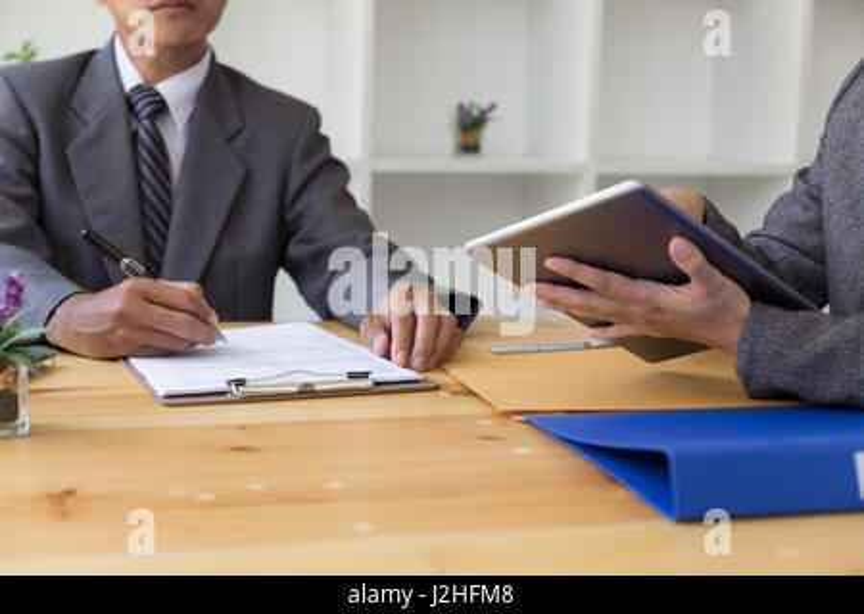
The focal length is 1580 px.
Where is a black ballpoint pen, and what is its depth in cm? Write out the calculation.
Pixel: (123, 259)
Endpoints: (81, 233), (227, 340)
Span in the image = sqrt((227 - 81)^2 + (340 - 233)^2) = 181 px
Physical span ≈ 14.8 cm
Depth = focal length * physical span / span in the image = 1580 * 14.8 / 181 = 129.2 cm
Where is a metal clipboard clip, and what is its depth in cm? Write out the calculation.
Pixel: (300, 386)
Endpoints: (229, 388), (373, 380)
Span in the image = sqrt((373 - 229)^2 + (388 - 380)^2) = 144 px
Physical span ≈ 10.2 cm
Depth = focal length * physical span / span in the image = 1580 * 10.2 / 144 = 111.9 cm
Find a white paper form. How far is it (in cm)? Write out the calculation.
Pixel: (267, 361)
Endpoints: (137, 369), (421, 377)
Span in the image = sqrt((421 - 137)^2 + (377 - 369)^2) = 284 px
Physical span ≈ 22.2 cm
Depth = focal length * physical span / span in the image = 1580 * 22.2 / 284 = 123.5 cm
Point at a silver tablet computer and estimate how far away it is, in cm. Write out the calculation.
Pixel: (626, 250)
Endpoints: (469, 242), (815, 307)
Span in the image = sqrt((815 - 469)^2 + (307 - 242)^2) = 352 px
Physical span ≈ 23.5 cm
Depth = focal length * physical span / span in the image = 1580 * 23.5 / 352 = 105.5 cm
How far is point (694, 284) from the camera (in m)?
1.09
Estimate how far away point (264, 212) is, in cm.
168.2
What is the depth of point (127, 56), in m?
1.66
